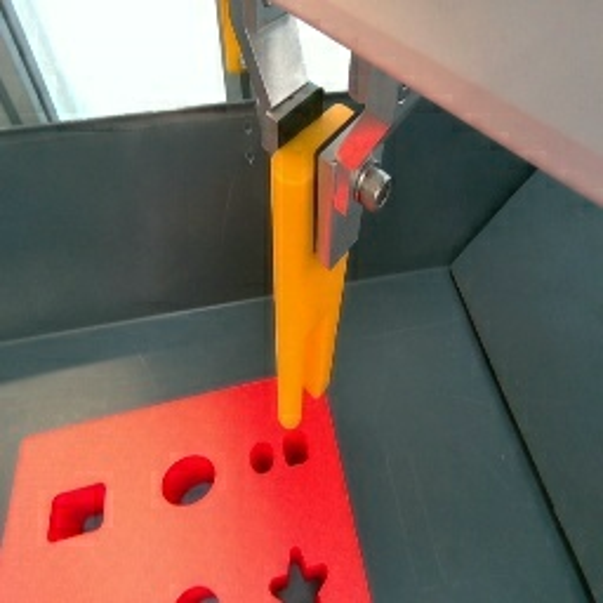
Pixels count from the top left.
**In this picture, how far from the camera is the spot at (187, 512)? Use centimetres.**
Roughly 24.7 centimetres from the viewpoint.

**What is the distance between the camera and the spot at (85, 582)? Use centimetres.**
Looks like 22.7 centimetres.

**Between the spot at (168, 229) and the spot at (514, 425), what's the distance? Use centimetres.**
Roughly 34.5 centimetres in a straight line.

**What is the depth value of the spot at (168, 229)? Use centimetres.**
Depth: 33.9 centimetres.

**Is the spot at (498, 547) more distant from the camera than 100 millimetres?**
Yes

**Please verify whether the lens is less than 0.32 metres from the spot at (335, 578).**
Yes

